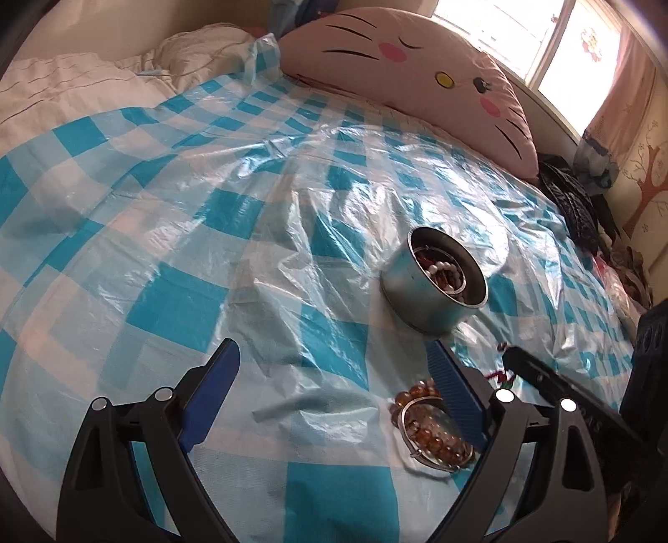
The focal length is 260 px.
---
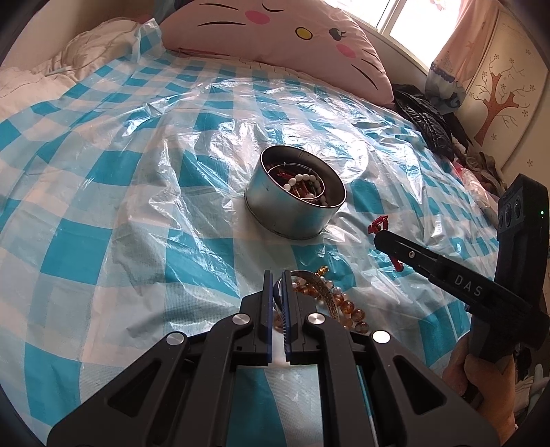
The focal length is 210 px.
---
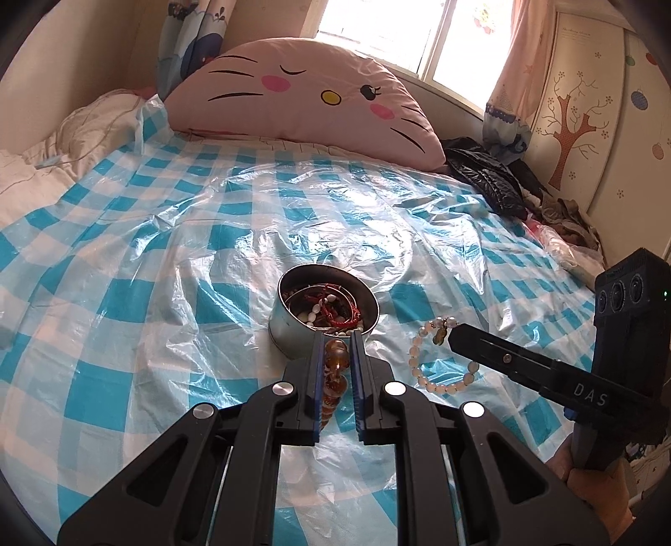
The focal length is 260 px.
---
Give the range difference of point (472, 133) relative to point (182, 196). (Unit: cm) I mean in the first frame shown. It's 50.5 cm farther away.
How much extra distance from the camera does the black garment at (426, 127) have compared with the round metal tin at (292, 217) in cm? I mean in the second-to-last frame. That's about 53.5 cm.
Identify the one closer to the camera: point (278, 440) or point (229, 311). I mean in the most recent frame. That's point (278, 440).
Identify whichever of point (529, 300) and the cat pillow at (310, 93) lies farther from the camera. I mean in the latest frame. I think the cat pillow at (310, 93).
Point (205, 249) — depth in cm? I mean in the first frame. I'd say 18.5 cm.
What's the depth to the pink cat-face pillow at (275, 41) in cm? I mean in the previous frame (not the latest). It's roughly 59.4 cm from the lens.
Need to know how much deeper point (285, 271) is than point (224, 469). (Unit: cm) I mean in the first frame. Around 10.8 cm deeper.
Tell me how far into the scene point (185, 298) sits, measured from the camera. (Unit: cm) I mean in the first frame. 15.0 cm, roughly.
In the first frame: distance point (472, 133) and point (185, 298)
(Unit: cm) I get 94.8 cm.
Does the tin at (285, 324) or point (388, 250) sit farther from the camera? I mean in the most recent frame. I'd go with point (388, 250).
